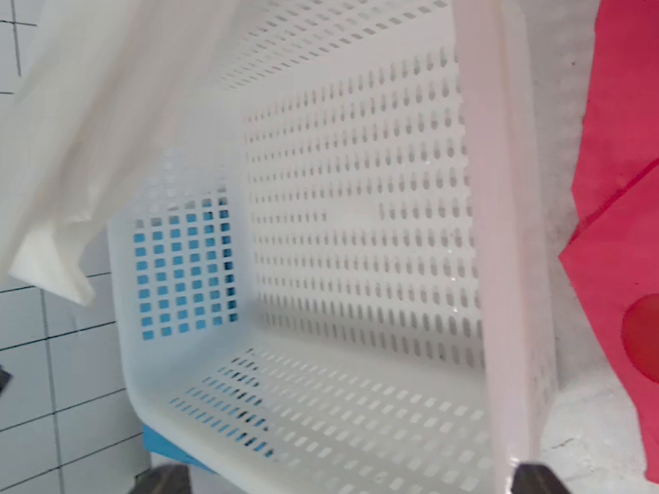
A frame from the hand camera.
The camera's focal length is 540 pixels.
Please tell me the depth of the spot at 513,162 as seen from the camera. In cm, please. Round it.
roughly 17 cm
Please report the distance between the lens and the spot at 42,474. In cm, please. Round it.
roughly 68 cm
distance from camera to the spot at 309,7? In cm, please. Round it.
roughly 32 cm
Of the spot at 269,458 and the spot at 205,317, which sits deeper in the scene?
the spot at 205,317
Checking: how far is the spot at 413,329 from my camera right now? In cm, please. Round it.
roughly 35 cm
Tell me the distance from the camera to the spot at 314,224. In cm, please. Round it.
roughly 41 cm
